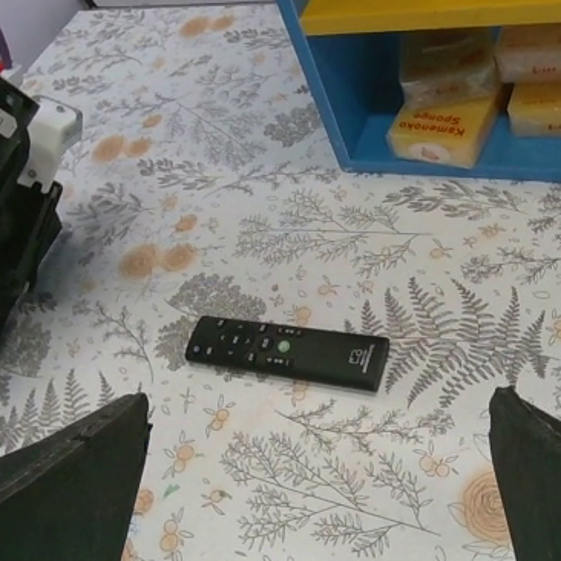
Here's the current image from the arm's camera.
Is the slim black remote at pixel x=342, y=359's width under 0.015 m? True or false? false
